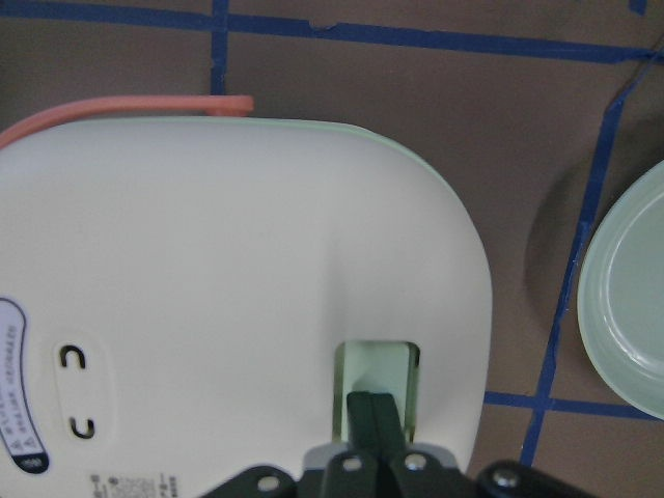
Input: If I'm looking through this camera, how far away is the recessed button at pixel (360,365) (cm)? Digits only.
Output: 14.4
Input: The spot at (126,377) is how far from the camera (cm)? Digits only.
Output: 14.9
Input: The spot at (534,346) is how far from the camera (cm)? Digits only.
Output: 34.1
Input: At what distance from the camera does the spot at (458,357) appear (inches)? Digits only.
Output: 5.7
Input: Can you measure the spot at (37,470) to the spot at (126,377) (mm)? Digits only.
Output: 50
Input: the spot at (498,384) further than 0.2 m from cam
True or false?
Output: true
